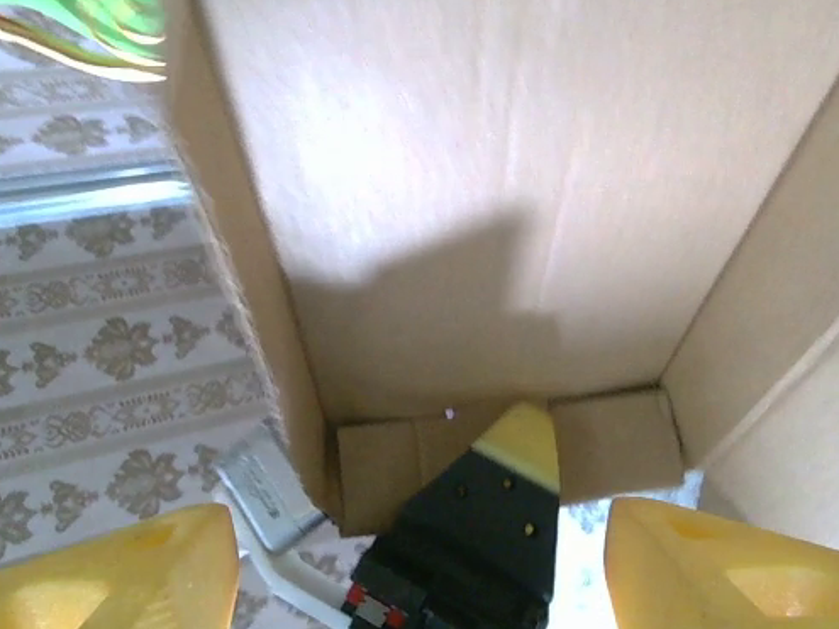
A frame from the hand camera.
Q1. How far does the box @ (609, 177) sit from the gripper fingertips? No need to be exact.
A1. 5 inches.

